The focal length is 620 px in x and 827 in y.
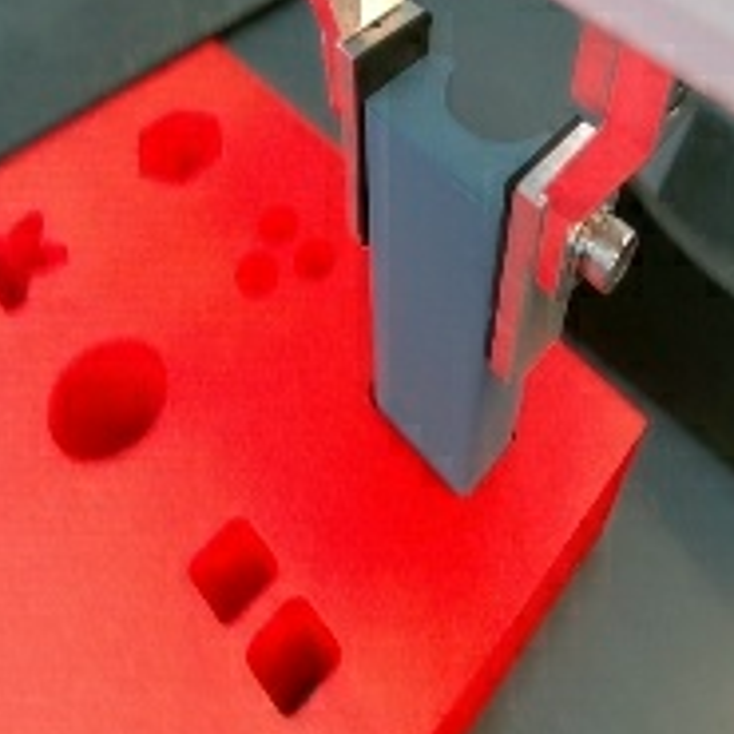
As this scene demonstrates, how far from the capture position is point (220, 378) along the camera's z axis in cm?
19.5

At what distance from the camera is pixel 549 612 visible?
0.666ft

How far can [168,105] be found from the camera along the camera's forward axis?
0.880 ft

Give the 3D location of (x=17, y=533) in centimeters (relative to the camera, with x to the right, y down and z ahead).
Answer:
(-9.4, 3.4, 17.2)

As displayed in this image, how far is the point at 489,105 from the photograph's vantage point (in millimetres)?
345

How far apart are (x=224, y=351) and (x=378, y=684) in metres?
0.094

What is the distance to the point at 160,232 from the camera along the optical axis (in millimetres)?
229

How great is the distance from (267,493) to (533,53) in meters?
0.287

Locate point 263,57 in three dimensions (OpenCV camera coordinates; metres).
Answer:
(-0.060, -0.136, 0.372)

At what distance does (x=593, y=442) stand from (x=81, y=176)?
7.92 inches

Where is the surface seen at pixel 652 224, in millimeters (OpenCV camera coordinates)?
(99, -37, 209)

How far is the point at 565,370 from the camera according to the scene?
191 mm

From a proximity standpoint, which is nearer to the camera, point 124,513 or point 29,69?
point 124,513

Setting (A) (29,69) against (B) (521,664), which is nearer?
(B) (521,664)

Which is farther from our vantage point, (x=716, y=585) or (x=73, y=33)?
(x=73, y=33)

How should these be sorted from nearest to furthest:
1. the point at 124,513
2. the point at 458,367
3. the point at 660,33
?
the point at 660,33, the point at 458,367, the point at 124,513

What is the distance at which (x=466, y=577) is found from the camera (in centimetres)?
15.9

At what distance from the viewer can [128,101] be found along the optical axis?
0.270 m

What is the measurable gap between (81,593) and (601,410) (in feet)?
0.490

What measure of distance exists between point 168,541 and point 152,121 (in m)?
0.149

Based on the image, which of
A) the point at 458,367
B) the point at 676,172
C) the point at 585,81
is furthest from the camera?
the point at 676,172

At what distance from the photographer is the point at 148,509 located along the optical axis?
0.569 feet

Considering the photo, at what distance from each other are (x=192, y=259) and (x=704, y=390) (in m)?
0.188
